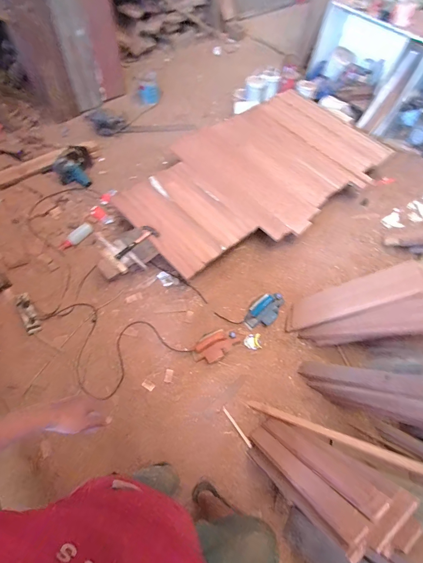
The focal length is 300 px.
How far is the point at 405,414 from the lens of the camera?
1.051 meters

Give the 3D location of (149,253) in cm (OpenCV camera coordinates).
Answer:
(-36.4, -16.1, 173.4)

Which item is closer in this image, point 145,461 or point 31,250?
point 145,461

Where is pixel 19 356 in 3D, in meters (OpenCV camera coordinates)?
(-1.029, 0.402, 1.594)

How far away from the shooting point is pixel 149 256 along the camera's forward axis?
68.59 inches

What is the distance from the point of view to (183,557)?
43.1cm

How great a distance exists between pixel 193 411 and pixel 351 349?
0.921 meters

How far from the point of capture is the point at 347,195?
2.204 m

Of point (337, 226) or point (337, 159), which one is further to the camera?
point (337, 159)

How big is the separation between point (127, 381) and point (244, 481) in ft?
2.367

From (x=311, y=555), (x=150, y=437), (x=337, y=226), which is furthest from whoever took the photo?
(x=337, y=226)

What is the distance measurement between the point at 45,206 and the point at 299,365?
2035mm

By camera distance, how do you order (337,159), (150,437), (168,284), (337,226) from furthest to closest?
(337,159) > (337,226) > (168,284) > (150,437)

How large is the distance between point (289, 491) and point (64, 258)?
1.784 m

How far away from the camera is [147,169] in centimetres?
234.6

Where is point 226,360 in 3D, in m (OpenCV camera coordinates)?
(0.083, 0.425, 1.602)

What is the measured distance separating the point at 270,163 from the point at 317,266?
948 mm

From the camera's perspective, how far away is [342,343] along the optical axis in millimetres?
1642

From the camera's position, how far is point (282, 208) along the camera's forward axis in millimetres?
1924

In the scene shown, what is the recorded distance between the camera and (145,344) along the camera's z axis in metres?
1.642

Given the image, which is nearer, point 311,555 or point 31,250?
point 311,555

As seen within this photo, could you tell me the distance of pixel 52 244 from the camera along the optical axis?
197.7 cm

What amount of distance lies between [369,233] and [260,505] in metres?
1.802
